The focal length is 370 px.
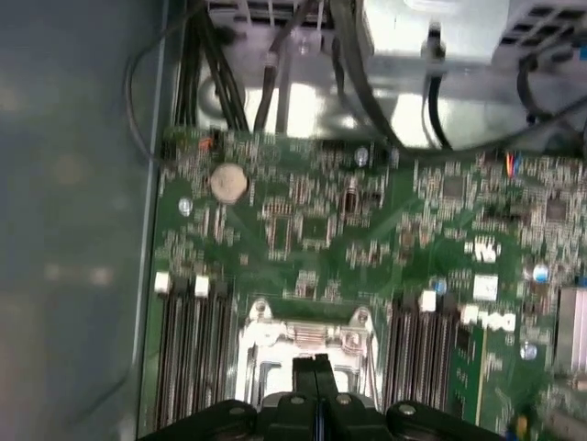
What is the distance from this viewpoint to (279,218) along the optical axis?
0.201 meters

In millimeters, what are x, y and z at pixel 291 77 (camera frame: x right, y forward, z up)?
(0, 216, 87)

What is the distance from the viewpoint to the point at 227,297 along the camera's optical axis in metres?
0.190

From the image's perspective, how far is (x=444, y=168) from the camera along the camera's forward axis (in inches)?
7.87

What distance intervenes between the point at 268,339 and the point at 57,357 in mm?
97

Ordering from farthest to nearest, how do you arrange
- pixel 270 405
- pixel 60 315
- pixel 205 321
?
pixel 205 321 > pixel 60 315 > pixel 270 405

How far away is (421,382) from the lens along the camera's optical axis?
0.195 m

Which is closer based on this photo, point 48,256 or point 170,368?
point 48,256

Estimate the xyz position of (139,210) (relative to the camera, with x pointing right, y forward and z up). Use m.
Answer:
(-0.079, 0.188, 0.007)

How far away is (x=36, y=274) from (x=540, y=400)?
247 millimetres

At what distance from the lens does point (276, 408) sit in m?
0.104

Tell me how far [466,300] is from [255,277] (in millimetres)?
117

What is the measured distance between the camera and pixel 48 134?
115mm

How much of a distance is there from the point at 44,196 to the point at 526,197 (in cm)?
22.5

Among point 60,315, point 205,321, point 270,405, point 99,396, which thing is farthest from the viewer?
point 205,321

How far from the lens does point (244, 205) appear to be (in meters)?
0.201

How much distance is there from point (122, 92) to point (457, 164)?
173 mm

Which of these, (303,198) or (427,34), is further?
(303,198)

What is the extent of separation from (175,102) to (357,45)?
0.418ft

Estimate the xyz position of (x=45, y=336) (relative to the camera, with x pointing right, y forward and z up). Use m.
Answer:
(-0.083, 0.122, -0.038)

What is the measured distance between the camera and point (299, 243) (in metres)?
0.200

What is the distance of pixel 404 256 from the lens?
199 mm

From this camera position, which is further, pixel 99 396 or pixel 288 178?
pixel 288 178
